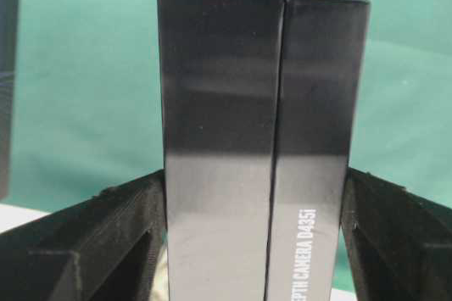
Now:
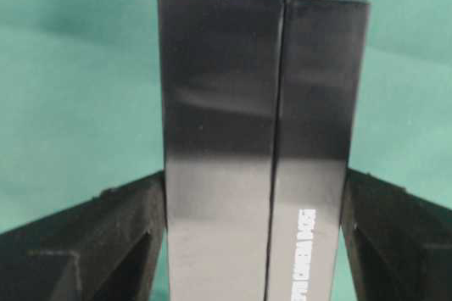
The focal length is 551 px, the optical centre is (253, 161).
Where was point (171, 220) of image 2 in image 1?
moved
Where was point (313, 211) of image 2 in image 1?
moved
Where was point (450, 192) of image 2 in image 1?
[398, 134]
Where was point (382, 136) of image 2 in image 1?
hidden
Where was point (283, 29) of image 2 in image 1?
moved
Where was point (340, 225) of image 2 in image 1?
on the gripper
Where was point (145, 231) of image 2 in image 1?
on the gripper
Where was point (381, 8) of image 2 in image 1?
hidden
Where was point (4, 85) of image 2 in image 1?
[88, 61]
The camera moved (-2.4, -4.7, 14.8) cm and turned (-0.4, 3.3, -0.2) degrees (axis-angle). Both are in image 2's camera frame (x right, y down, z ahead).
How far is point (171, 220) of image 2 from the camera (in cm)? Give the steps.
In image 1: it moved, so can't triangulate
Estimated depth ≈ 14.2 cm
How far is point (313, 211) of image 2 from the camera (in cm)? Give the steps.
In image 1: it moved, so can't triangulate
Estimated depth ≈ 14.3 cm
